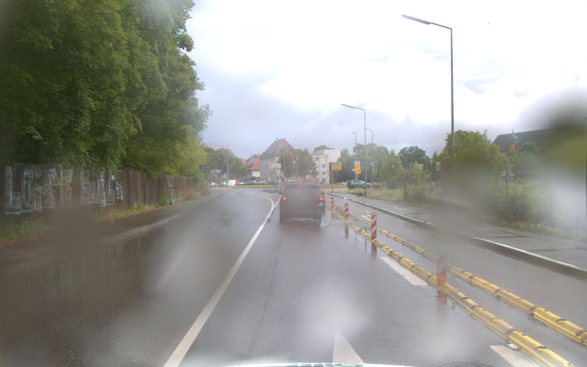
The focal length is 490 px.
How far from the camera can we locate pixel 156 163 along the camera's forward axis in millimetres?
29707

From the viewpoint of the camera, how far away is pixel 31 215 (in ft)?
47.9

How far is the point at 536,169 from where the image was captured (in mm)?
15961

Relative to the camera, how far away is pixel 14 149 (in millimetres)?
15815

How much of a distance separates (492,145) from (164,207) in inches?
999

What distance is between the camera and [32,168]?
48.1 feet

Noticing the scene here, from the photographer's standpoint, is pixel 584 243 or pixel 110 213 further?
pixel 110 213

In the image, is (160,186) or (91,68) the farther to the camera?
(160,186)

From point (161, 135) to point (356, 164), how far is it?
32.5 metres

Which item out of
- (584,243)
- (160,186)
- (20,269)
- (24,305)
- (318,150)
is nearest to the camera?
(20,269)

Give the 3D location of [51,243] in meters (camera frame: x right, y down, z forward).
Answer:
(-6.24, 1.53, 12.47)

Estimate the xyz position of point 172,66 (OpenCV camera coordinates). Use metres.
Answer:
(-5.36, -4.60, 20.98)

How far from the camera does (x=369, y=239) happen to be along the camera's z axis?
13722mm

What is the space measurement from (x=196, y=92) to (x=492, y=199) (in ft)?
43.5

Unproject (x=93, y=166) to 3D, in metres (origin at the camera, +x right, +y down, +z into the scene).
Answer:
(-7.65, -0.52, 18.47)

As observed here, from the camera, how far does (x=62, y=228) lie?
15.5 metres

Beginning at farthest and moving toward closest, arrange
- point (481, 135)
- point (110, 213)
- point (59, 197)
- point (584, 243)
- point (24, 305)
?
point (481, 135) > point (110, 213) > point (59, 197) > point (24, 305) > point (584, 243)

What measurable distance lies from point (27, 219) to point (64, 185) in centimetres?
247

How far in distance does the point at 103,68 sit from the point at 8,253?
4.48 meters

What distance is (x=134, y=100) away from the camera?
13513 millimetres

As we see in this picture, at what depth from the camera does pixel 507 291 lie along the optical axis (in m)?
7.08

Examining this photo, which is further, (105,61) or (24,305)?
(24,305)

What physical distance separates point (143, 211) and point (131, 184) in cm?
144
